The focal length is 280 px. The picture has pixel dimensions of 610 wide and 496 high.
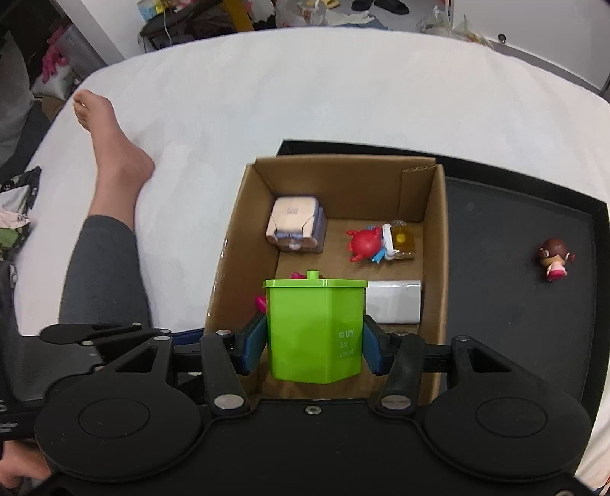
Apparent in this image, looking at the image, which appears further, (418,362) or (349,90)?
(349,90)

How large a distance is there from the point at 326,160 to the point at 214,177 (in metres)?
0.222

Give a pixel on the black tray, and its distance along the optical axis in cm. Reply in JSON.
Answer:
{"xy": [514, 305], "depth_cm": 23.2}

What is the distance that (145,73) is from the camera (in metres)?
0.610

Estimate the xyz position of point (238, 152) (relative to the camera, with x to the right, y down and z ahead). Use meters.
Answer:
(-0.109, -0.146, 0.382)

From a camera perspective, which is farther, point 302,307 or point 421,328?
point 421,328

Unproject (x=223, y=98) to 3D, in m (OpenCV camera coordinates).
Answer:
(-0.165, -0.284, 0.448)

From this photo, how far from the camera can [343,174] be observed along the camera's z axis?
0.224m

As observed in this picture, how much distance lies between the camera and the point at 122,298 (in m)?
0.298

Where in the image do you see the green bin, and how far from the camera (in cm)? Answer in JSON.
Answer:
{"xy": [314, 330], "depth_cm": 11.8}

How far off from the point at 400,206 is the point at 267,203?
0.398 feet

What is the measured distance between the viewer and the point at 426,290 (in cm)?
22.0

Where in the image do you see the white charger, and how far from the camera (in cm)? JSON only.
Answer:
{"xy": [394, 301], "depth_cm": 23.2}

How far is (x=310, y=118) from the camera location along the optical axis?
0.378 metres

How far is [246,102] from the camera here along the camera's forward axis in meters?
0.425

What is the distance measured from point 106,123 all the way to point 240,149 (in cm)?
26.8

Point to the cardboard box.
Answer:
[438,244]

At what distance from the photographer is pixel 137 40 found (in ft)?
3.359

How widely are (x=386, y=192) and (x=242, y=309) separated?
156mm

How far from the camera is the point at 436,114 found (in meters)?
0.337

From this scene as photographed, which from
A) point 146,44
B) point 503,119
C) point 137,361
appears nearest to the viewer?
point 137,361
